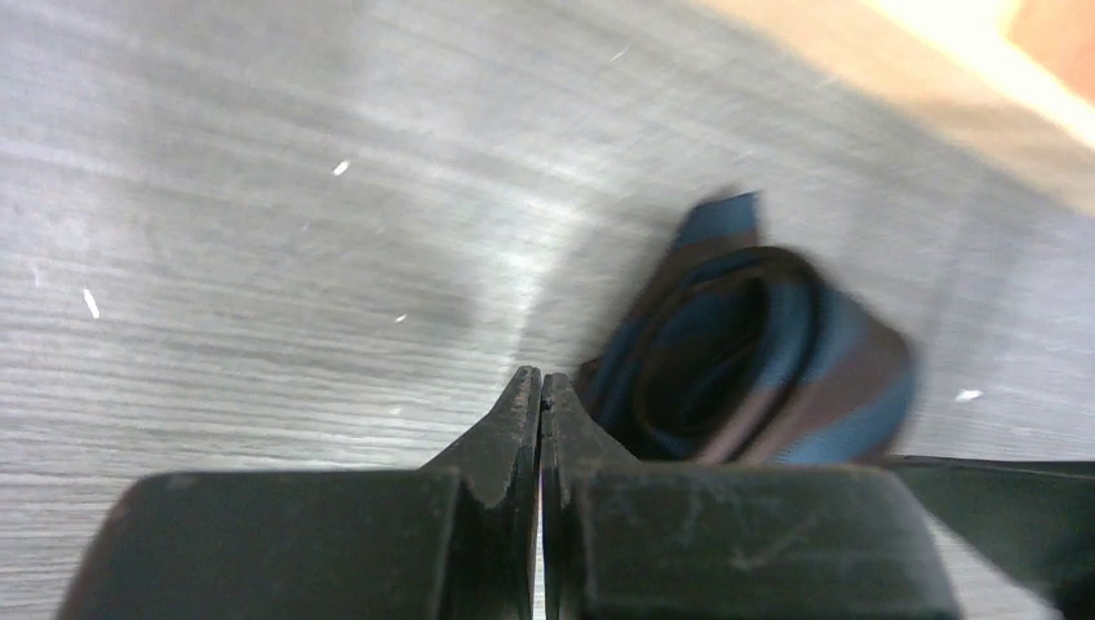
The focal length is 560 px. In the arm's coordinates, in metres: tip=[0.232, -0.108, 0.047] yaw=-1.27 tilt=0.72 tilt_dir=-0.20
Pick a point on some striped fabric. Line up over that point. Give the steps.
Striped fabric: at (750, 371)
Where the gripper would land: (498, 344)
Offset right in the image ~ 0.055 m
Offset up in the image ~ 0.001 m
Image right, in the arm's axes = (cos(yaw), sin(yaw)) = (cos(-1.27), sin(-1.27)) = (0.296, -0.955)
Image up, in the arm's axes = (-sin(yaw), cos(yaw)) = (0.955, 0.296)
Move = offset right * image right + offset up * image up = 0.055 * (0.296, -0.955) + 0.001 * (0.955, 0.296) = (0.017, -0.052) m
Goal = tip + move = (0.232, -0.108) + (0.017, -0.052) = (0.249, -0.160) m
Length of the move = sqrt(0.017**2 + (-0.052)**2) = 0.055 m
Already lined up (within 0.02 m)? 0.055 >= 0.02, so no
